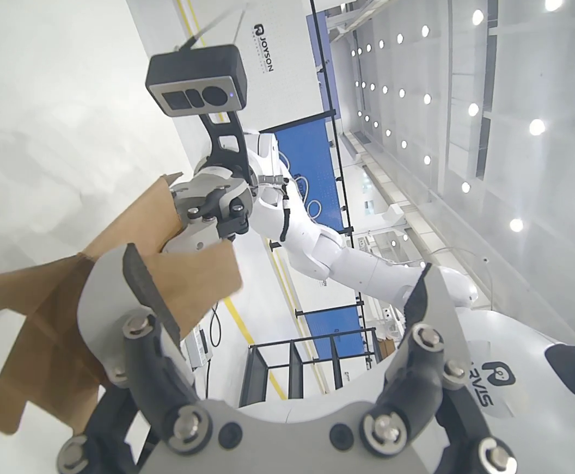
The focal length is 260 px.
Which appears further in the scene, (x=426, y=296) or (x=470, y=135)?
(x=470, y=135)

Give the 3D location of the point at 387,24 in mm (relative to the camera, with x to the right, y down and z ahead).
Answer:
(2008, -4250, 5210)

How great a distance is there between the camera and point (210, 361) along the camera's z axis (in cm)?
158.8

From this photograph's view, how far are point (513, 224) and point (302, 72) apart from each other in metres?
3.602

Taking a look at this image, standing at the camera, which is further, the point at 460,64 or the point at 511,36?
the point at 460,64

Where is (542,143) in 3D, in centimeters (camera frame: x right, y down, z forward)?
(308.4, -114.5, 301.1)

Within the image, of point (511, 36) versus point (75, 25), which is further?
point (511, 36)

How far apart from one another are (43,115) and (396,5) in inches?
259.47

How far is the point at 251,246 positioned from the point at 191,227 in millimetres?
2834

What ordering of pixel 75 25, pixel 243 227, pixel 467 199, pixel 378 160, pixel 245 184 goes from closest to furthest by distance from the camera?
1. pixel 243 227
2. pixel 245 184
3. pixel 75 25
4. pixel 467 199
5. pixel 378 160

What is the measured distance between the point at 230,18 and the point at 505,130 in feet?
12.138

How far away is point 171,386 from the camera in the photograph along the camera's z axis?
0.064 meters

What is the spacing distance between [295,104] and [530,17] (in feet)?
9.434

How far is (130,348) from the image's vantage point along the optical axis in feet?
0.222

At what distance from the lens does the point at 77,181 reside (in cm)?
32.6

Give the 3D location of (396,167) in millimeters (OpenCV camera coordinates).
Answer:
(2602, -1669, 6293)

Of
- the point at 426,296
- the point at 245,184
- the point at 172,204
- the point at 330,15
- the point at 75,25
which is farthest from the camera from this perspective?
the point at 330,15

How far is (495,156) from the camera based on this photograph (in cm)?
373.0

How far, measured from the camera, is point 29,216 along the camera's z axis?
25.7 cm

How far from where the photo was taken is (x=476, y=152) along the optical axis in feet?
13.395

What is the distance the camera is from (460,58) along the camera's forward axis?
386.0cm

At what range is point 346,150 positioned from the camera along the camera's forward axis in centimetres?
647.4

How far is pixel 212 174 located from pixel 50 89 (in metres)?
0.259
